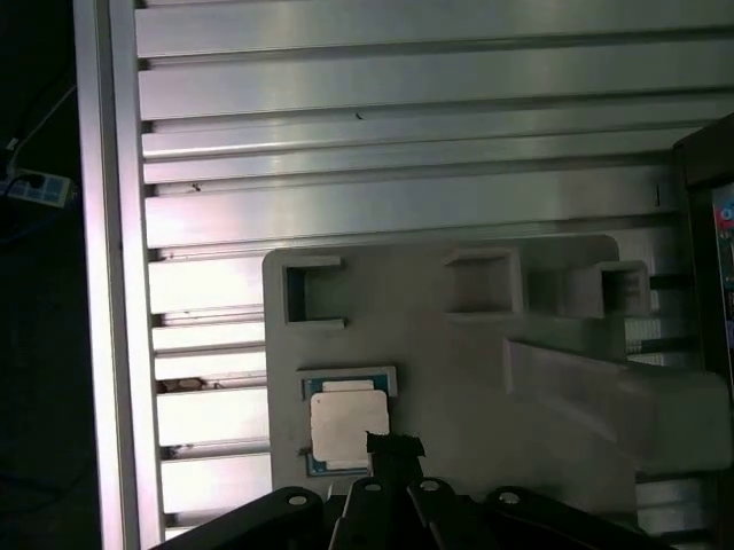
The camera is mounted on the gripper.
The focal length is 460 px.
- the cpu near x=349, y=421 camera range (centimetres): 25.3
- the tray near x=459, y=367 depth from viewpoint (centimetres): 27.1
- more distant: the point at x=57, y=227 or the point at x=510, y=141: point at x=57, y=227
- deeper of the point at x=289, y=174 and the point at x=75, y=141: point at x=75, y=141
